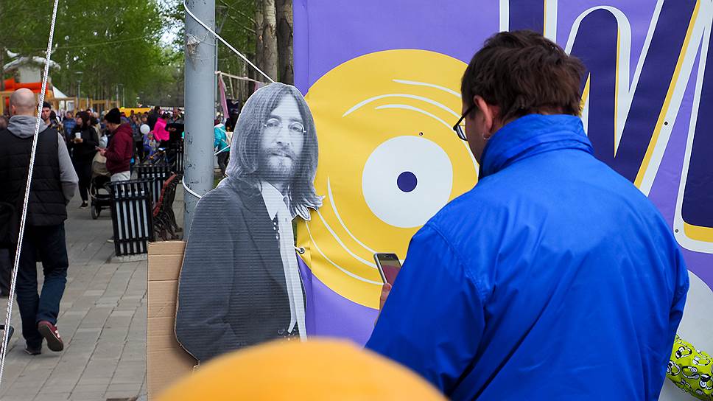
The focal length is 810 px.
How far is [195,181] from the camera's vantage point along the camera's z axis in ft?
12.2

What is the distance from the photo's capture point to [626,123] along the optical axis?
3.70 metres

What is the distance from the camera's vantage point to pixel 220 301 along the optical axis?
3.64 metres

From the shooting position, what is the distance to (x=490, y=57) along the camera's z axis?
5.98 feet

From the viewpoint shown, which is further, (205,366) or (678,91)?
(678,91)

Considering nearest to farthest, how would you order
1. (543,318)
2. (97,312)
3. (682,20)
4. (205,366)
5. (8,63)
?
(205,366) < (543,318) < (682,20) < (97,312) < (8,63)

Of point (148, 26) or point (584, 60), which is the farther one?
point (148, 26)

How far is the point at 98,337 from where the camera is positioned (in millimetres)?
7016

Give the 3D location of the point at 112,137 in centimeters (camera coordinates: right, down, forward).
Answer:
(-371, -96, 1232)

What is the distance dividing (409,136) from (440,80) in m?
0.29

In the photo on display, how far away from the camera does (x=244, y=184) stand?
12.1 ft

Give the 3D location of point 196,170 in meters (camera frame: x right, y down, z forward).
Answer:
(-0.73, -0.14, 3.70)

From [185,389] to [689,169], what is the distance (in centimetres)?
352

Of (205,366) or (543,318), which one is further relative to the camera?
(543,318)

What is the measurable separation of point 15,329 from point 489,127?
645 cm

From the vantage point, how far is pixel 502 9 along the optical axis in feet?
11.9

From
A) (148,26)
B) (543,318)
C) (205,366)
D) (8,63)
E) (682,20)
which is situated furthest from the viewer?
(148,26)

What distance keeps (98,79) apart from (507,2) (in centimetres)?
6996

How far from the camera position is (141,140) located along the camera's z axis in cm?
2572

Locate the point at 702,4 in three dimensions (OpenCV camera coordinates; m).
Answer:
(1.53, -0.87, 3.59)

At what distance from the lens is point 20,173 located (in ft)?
20.3

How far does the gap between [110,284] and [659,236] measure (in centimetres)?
812

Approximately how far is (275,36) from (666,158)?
42.8 ft
